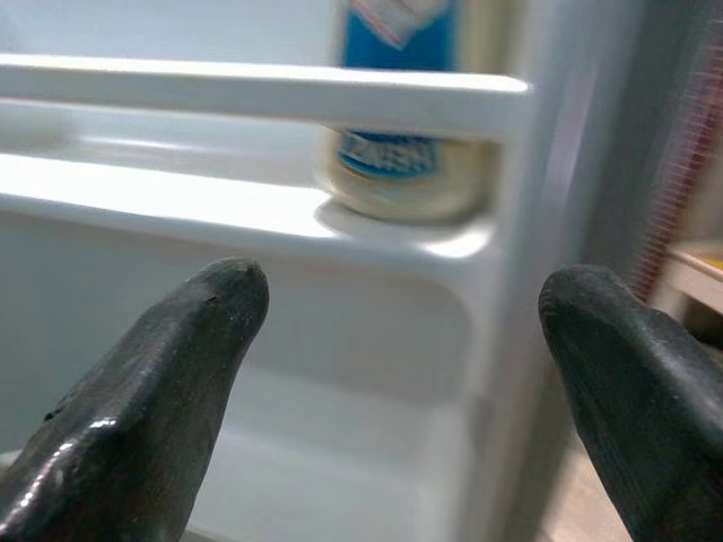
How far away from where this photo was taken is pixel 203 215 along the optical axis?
0.177 m

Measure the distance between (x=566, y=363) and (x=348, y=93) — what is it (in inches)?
3.85

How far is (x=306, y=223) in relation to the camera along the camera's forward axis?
0.173 m

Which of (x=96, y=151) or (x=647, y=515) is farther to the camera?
(x=96, y=151)

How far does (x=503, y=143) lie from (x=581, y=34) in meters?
0.035

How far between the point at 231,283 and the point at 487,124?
9.0cm

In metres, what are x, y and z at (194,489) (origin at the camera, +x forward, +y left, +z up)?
(0.073, 0.027, -0.037)

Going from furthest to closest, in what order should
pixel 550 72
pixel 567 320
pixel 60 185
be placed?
pixel 60 185, pixel 550 72, pixel 567 320

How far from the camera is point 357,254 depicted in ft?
0.537

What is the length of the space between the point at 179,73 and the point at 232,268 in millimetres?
93

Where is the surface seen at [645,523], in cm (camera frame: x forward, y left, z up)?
(6.8, -4.2, -3.9)

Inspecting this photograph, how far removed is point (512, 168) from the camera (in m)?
0.140

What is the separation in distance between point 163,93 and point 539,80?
0.121 m

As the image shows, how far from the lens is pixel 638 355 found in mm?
66

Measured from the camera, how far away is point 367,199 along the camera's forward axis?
169 millimetres

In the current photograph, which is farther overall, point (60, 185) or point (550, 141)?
point (60, 185)

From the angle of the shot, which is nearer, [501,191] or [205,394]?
[205,394]

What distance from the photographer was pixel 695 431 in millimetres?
57

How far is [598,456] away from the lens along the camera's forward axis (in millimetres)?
80

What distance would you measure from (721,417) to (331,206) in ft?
0.481

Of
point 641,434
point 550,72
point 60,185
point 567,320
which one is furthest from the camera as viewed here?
point 60,185

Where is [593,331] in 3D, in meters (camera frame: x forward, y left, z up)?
(0.079, -0.040, -0.012)

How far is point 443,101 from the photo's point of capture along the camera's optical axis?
13.3 cm
